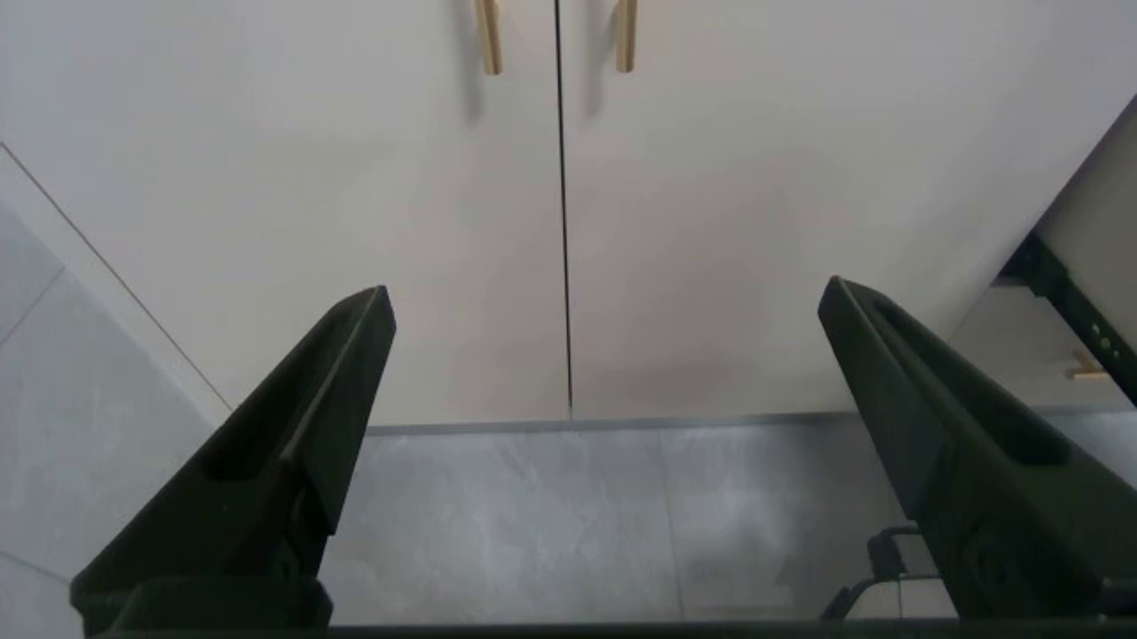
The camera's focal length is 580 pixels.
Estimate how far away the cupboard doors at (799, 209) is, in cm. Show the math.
True size ≈ 39.0 cm
Edge pixels: (567, 209), (1041, 209)
Size in the image = 1041 - 567 = 474 px
Depth = focal length · true size / size in the image = 580 · 39.0 / 474 = 47.7 cm
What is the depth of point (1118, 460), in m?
0.780
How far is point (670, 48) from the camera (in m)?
0.356
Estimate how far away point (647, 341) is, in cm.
57.1
